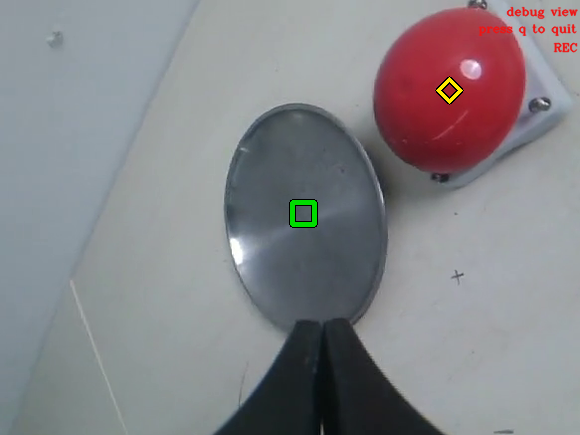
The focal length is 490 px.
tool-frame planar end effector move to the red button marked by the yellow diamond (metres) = right by 0.067, up by 0.049
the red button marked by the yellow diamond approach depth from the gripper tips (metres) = 0.153
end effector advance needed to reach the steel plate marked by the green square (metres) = 0.311
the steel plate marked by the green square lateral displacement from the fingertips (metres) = left by 0.010
